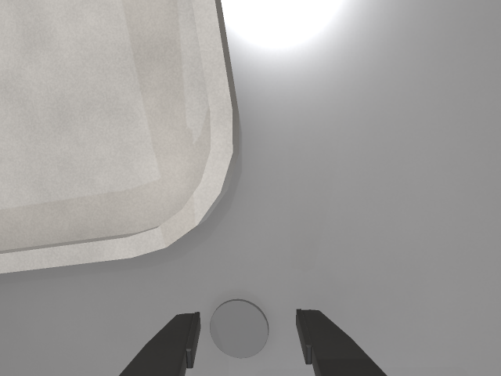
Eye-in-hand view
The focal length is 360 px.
How should I move — left/right, up/down — so the gripper aims at the coin at column 239, row 328? (Unit: centimetres) No need to be exact. Count right and up as positive. Answer: (0, -1)
State whether point column 206, row 77 appears left or right of the gripper. Answer: left
What's the lateral misalignment of point column 358, row 131 relative to the jaws? (Unit: centimetres) No need to be exact. Count right as positive. Answer: 4
which direction should the robot hand go, and how much, to face point column 377, row 251 straight on
(Unit: centimetres) No need to be exact. Count right and up as positive. Answer: (4, 2)
Does pointing the jaws straight at point column 358, row 131 require an upward or a downward shift in the gripper camera image? Answer: up
how far ahead of the gripper tips is the coin at column 239, row 328 along its axis
(Unit: centimetres) No need to be exact. Answer: 1
